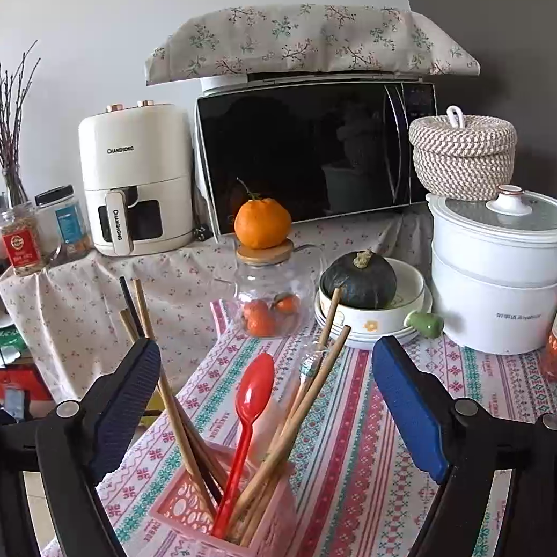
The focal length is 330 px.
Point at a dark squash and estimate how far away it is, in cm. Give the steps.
Position in the image: (365, 277)
Opposite edges: (330, 264), (394, 296)
Apparent size = √((394 − 330)² + (296 − 264)²) = 72 px
True size ≈ 9.6 cm
Depth = focal length × true size ÷ apparent size = 330 × 9.6 ÷ 72 = 44.0 cm
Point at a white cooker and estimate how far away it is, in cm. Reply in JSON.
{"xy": [502, 255], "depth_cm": 29.3}
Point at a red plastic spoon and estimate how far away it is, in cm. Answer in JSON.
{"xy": [258, 381], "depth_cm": 17.8}
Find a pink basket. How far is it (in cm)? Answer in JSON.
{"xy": [177, 507], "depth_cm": 17.5}
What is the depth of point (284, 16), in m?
0.431
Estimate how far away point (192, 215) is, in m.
0.655
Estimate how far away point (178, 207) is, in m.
0.618
